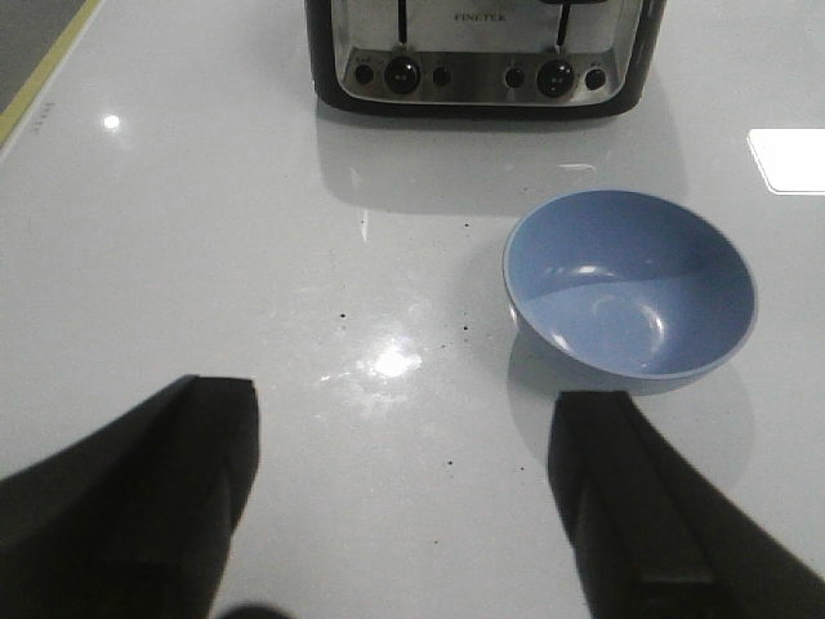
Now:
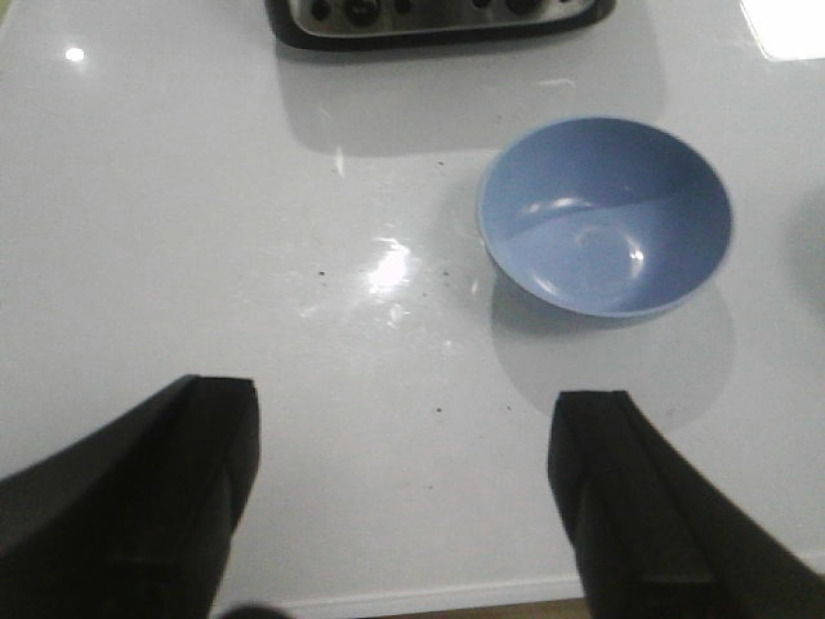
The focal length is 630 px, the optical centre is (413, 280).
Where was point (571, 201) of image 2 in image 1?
[593, 269]
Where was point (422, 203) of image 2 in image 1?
[446, 260]
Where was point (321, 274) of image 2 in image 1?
[342, 317]
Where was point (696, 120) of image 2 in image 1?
[716, 208]
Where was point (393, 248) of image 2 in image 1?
[415, 299]
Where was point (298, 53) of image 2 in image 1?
[338, 114]
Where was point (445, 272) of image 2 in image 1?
[465, 327]
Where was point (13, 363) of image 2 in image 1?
[22, 377]
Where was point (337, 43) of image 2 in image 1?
[376, 108]
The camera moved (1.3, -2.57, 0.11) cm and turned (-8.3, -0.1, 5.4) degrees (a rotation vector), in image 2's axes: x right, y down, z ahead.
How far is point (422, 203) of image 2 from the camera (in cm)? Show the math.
Same point in image 1: (446, 260)
Lens distortion: small
Without the rotation = (446, 260) rotated by (8.3, 0.1, -5.4) degrees = (441, 165)
Parallax in y = 165 - 203 = -38 px
Pixels from centre = 165 - 280 = -115 px
Depth = (focal length * move down - pixels from centre * move ahead) / parallax = (630 * (-2.57) - (-115) * 0.11) / (-38) = (-1619.1 - (-12.65)) / (-38) = -1606.45 / (-38) = 42.3 cm
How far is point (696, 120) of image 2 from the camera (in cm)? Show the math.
Same point in image 1: (716, 208)
Lens distortion: small
Without the rotation = (716, 208) rotated by (8.3, 0.1, -5.4) degrees = (714, 84)
Parallax in y = 84 - 120 = -36 px
Pixels from centre = 84 - 280 = -196 px
Depth = (focal length * move down - pixels from centre * move ahead) / parallax = (630 * (-2.57) - (-196) * 0.11) / (-36) = (-1619.1 - (-21.56)) / (-36) = -1597.54 / (-36) = 44.4 cm
